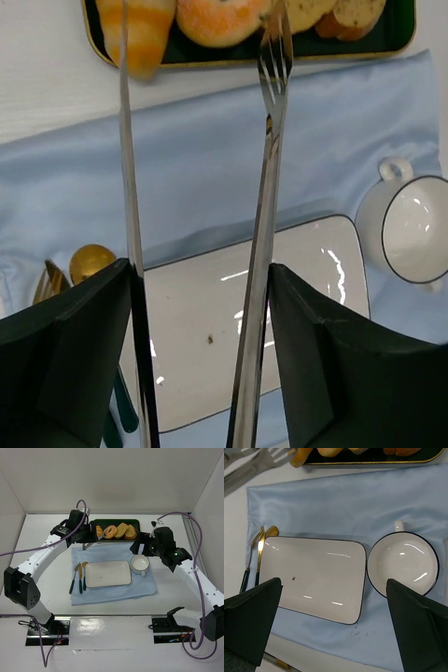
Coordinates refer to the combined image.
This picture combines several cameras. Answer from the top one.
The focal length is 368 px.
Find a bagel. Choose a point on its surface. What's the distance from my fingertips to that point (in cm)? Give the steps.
Where the fingertips would meet: pixel (198, 268), depth ≈ 14.9 cm
Bagel: pixel (218, 19), depth ≈ 28.5 cm
Forward = object depth - fingertip depth = 28.5 - 14.9 = 13.6 cm
Right of the fingertips ≈ 1.0 cm
Down from the fingertips ≈ -18.0 cm
Distance = sqrt(forward^2 + right^2 + down^2) = sqrt(13.6^2 + 1.0^2 + (-18.0)^2) = 22.6 cm
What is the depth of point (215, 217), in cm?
34.5
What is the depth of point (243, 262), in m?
0.34
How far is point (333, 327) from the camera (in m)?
0.08
